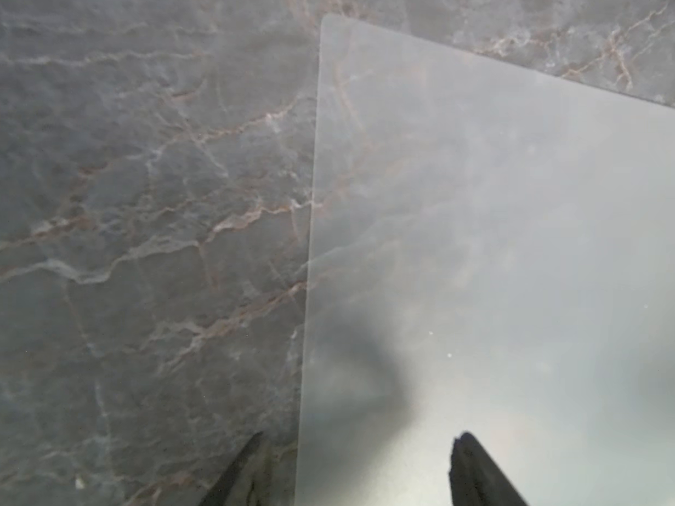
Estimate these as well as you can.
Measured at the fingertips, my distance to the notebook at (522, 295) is 70 millimeters.
